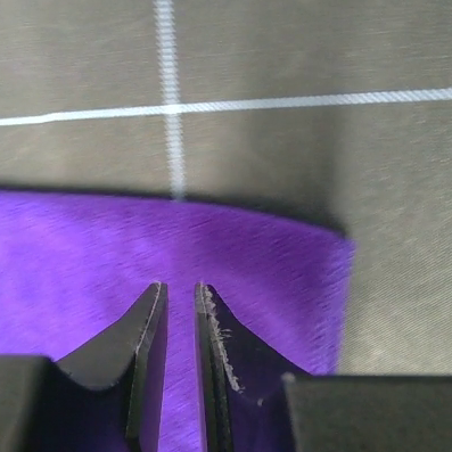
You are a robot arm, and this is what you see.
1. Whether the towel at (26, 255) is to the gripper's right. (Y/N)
N.
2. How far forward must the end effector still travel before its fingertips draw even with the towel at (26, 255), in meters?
Approx. 0.041 meters.
